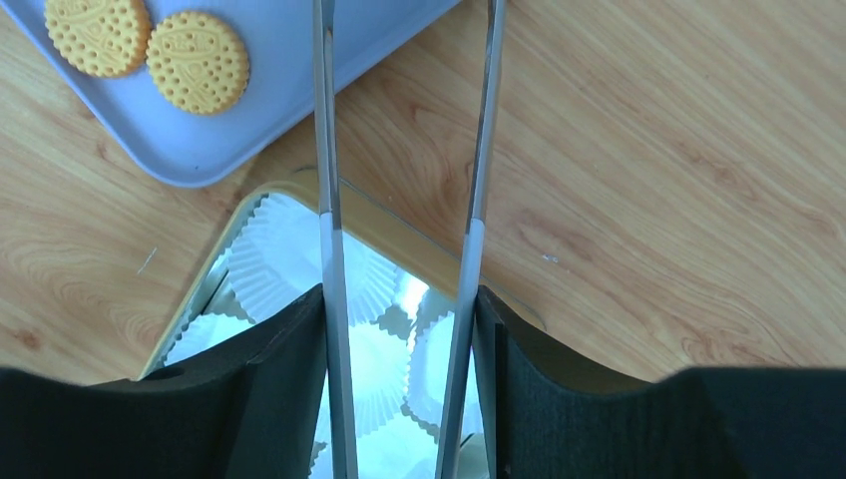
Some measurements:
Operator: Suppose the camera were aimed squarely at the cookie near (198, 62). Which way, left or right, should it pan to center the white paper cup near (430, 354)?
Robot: right
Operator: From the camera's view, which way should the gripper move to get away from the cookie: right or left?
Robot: right
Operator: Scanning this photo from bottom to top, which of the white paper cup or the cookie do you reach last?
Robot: the cookie
